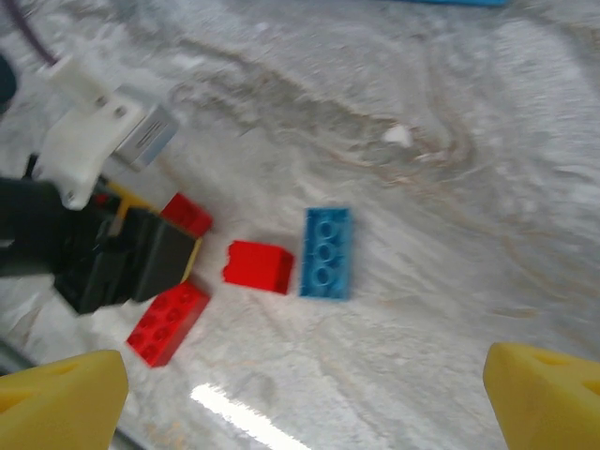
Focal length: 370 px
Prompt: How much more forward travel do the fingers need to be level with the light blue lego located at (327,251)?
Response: 15.2 centimetres

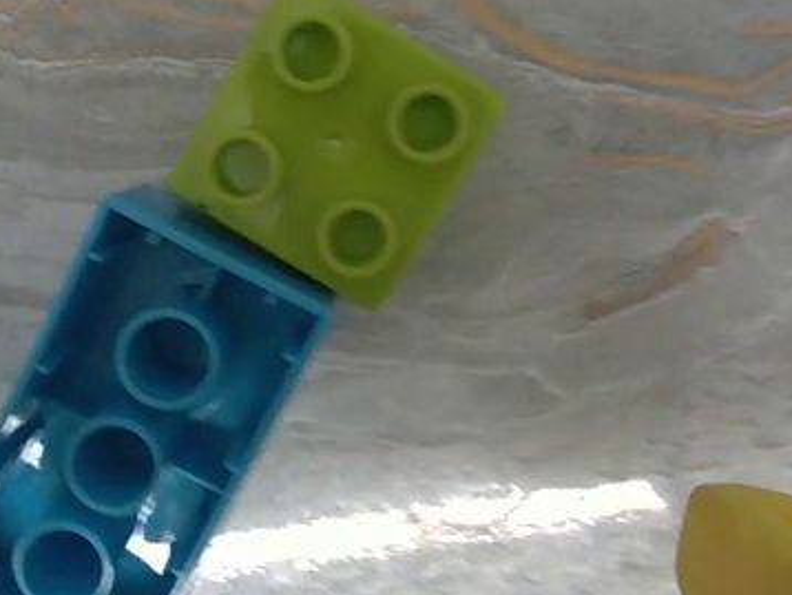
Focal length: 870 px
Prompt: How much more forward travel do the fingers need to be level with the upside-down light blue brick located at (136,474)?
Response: 1.9 centimetres

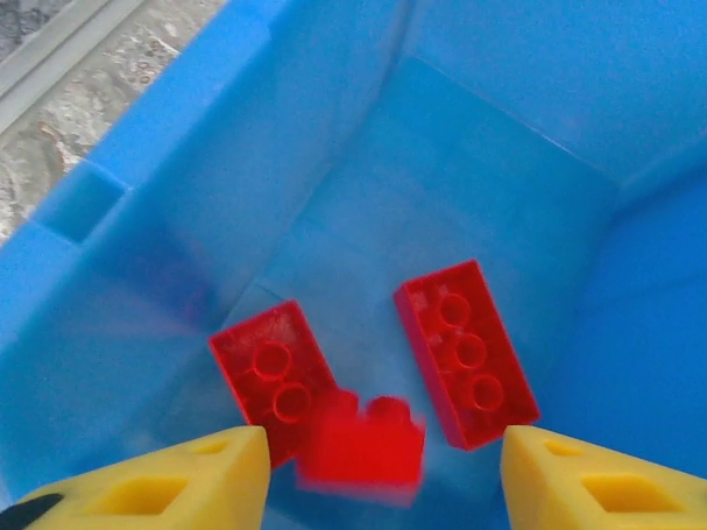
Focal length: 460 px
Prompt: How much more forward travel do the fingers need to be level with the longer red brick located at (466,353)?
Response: 7.4 centimetres

